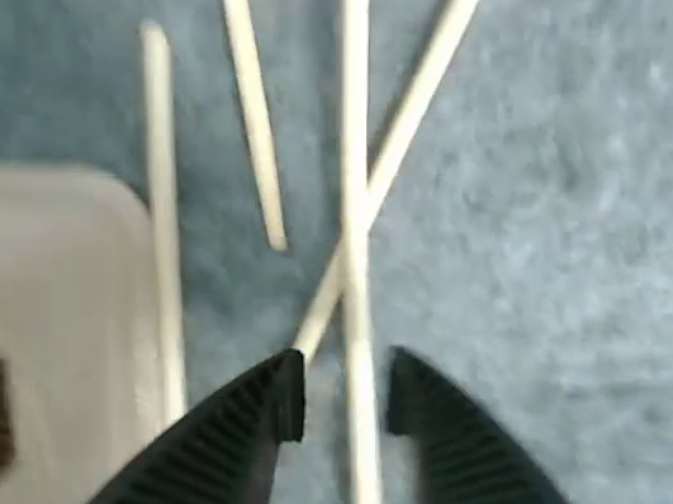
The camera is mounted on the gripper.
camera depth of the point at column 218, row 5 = 13.7cm
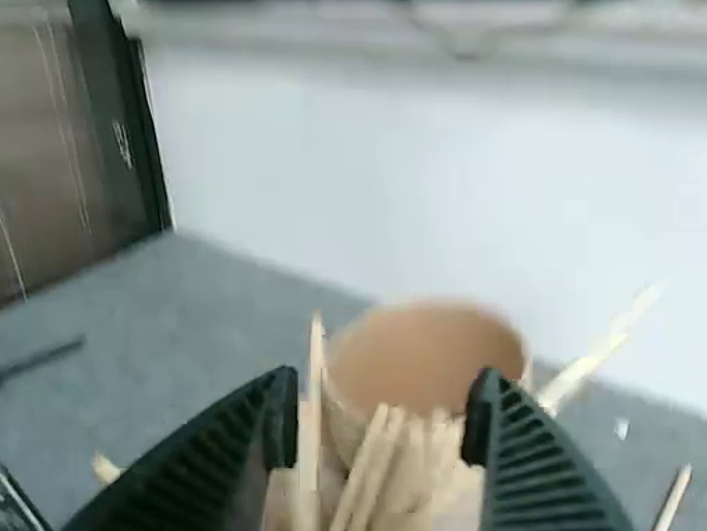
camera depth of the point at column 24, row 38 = 64.0cm
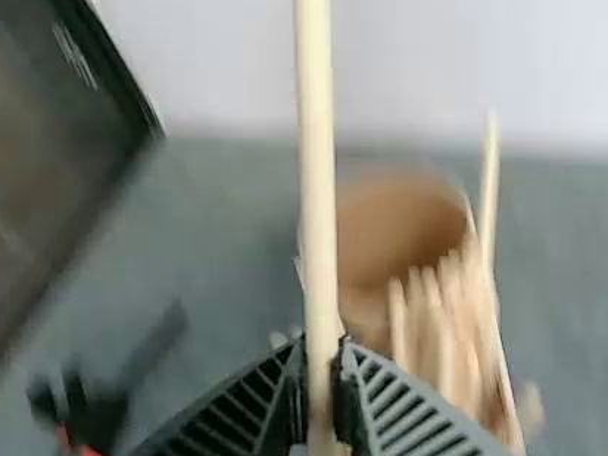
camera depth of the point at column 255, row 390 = 12.0cm
